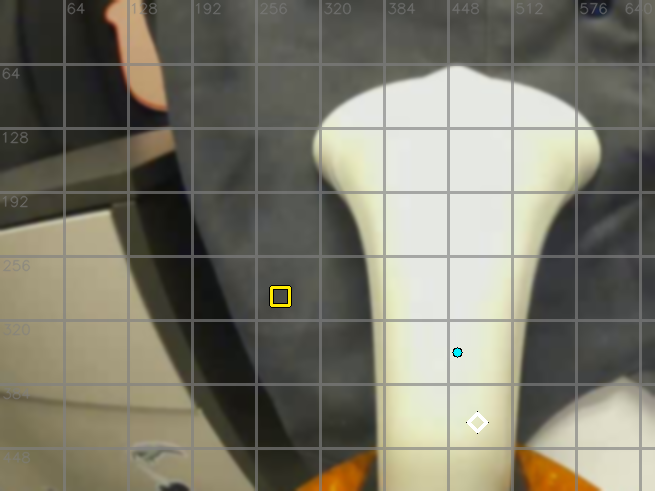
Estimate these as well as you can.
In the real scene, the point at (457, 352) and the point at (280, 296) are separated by 14 centimeters, point to point.
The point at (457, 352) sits 12 centimeters from the camera.
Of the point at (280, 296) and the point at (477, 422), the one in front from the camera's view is the point at (477, 422).
